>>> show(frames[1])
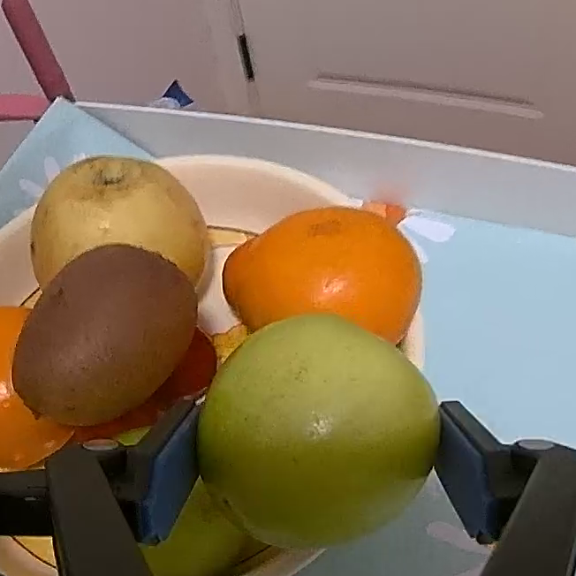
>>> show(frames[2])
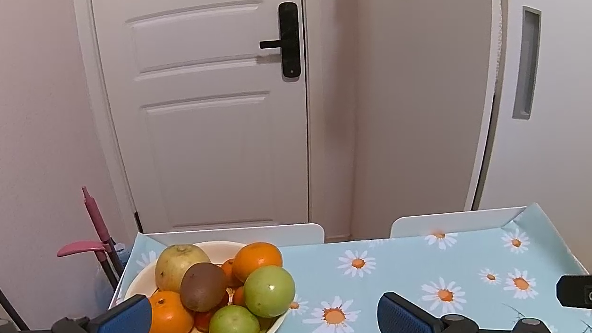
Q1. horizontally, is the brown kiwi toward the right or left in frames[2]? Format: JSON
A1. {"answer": "left"}

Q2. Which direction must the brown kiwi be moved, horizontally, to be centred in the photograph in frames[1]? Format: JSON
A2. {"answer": "right"}

